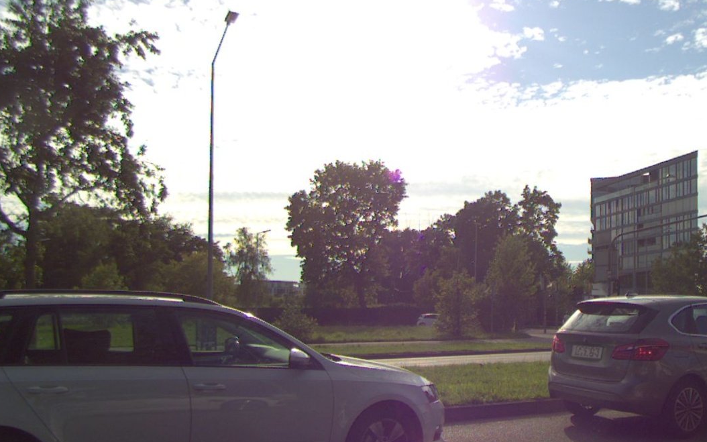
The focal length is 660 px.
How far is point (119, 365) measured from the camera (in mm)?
4496

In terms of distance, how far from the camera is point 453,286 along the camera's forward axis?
3583cm

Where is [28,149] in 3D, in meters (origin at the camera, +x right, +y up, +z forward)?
(-10.23, 2.10, 22.66)

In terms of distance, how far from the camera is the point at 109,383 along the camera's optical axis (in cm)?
441

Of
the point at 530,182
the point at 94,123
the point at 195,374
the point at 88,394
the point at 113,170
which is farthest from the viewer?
the point at 530,182

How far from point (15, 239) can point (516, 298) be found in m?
28.4

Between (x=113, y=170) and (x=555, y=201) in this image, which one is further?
(x=555, y=201)

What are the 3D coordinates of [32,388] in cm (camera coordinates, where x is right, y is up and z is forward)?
(-197, -101, 424)

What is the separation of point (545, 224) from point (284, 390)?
228 ft

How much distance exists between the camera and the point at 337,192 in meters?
79.9

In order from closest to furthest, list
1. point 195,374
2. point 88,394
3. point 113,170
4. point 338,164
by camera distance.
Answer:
1. point 88,394
2. point 195,374
3. point 113,170
4. point 338,164

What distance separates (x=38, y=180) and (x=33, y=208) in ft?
7.01

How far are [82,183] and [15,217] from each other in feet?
9.49

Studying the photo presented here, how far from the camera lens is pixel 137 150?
2415cm

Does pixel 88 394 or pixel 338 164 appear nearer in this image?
pixel 88 394

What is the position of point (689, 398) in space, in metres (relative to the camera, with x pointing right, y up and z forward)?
(3.79, -1.90, 6.93)

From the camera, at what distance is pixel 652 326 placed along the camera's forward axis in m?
6.93

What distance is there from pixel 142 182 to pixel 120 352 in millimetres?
18510

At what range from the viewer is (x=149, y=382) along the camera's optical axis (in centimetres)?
449

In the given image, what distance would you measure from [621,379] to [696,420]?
152 centimetres

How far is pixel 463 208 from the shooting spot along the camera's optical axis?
79.3 meters

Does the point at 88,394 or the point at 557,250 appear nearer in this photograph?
the point at 88,394

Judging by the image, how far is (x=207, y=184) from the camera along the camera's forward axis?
22882mm
